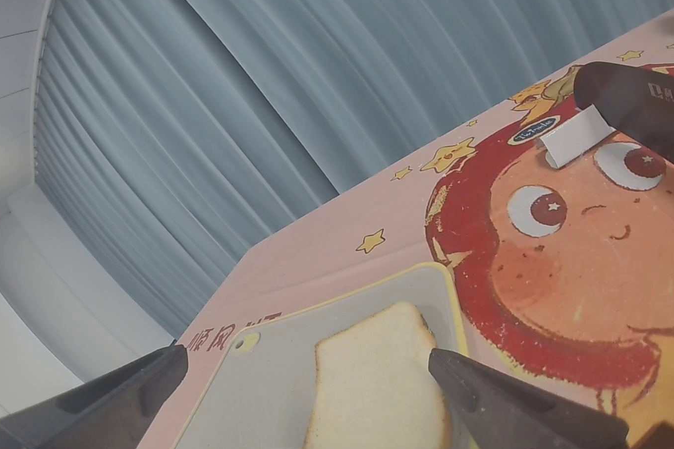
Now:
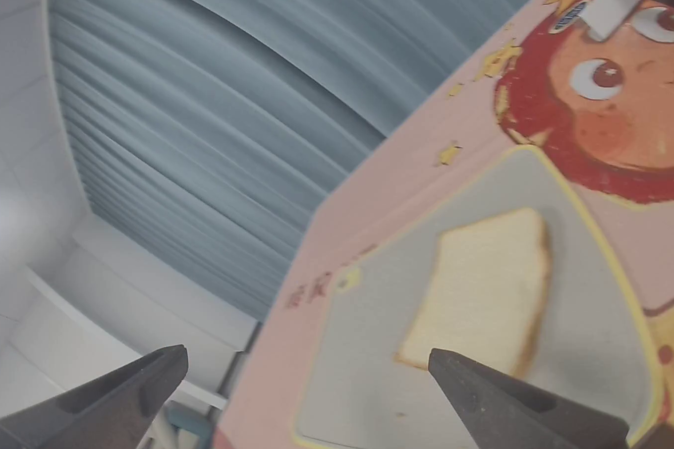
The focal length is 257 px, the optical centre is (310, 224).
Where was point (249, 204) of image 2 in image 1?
[191, 221]
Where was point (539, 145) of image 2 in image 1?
[452, 267]
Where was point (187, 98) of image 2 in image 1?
[157, 100]
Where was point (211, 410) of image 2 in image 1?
hidden
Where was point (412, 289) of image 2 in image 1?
[292, 378]
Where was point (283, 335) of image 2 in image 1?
hidden
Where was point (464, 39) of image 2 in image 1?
[435, 121]
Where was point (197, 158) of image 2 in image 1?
[151, 161]
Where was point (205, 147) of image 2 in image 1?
[162, 153]
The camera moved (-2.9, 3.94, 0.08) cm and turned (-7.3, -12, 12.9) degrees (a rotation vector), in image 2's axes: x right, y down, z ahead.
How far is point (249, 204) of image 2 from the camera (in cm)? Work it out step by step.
Same point in image 1: (191, 221)
Lens distortion: too large to triangulate
Depth ≈ 161.0 cm
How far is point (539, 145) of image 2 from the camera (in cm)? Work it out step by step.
Same point in image 1: (452, 267)
Lens distortion: too large to triangulate
Depth ≈ 13.9 cm
